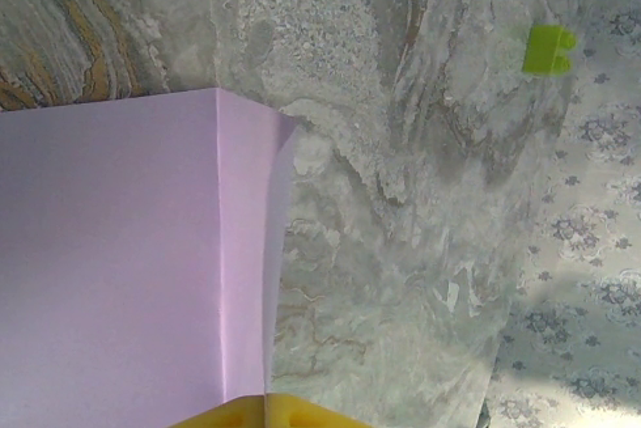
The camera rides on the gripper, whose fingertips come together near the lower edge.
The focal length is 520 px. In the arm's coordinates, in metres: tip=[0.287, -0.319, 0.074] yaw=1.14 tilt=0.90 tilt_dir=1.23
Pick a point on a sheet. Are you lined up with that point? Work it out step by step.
Sheet: at (28, 308)
Spot straight below the gripper: (85, 321)
Offset right in the image ≈ -0.013 m
Offset up in the image ≈ 0.009 m
Image right, in the arm's axes = (cos(yaw), sin(yaw)) = (cos(1.14), sin(1.14)) = (0.418, 0.909)
Image up, in the arm's axes = (-sin(yaw), cos(yaw)) = (-0.909, 0.418)
Move = offset right × image right + offset up × image up = -0.013 × (0.418, 0.909) + 0.009 × (-0.909, 0.418) = (-0.014, -0.008) m
New position = tip + move = (0.287, -0.319) + (-0.014, -0.008) = (0.273, -0.327) m
Distance to move = √((-0.014)² + (-0.008)²) = 0.016 m
Lined up (within 0.02 m)? 0.016 < 0.02, so yes
